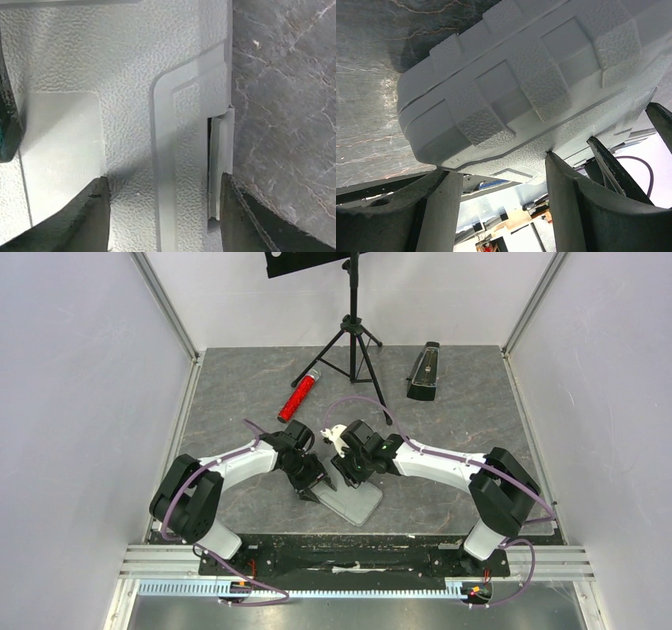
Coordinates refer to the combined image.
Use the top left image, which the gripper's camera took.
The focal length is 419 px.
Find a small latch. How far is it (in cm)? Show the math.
Position in the image: (220, 161)
Opposite edges: (218, 220), (222, 114)
Size in the image = √((222 - 218)² + (220 - 114)²) = 106 px
Real size ≈ 4.0 cm
Depth = focal length · real size / size in the image = 419 · 4.0 / 106 = 15.8 cm
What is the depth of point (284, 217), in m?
0.202
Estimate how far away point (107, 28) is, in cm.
13.0
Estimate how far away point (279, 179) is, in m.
0.196
